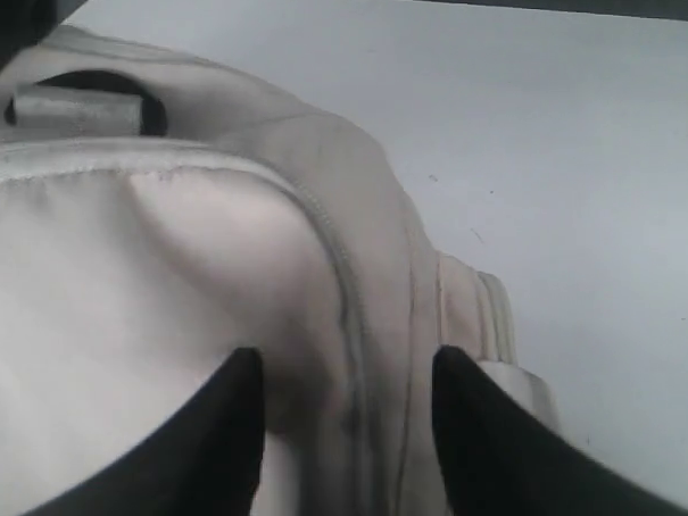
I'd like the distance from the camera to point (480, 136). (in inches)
17.4 in.
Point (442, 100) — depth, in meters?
0.480 m.
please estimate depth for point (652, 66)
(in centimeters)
47.7 cm.
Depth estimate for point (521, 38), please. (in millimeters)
527 mm.
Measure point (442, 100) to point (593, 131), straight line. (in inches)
4.8 in.
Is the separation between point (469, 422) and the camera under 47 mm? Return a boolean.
False
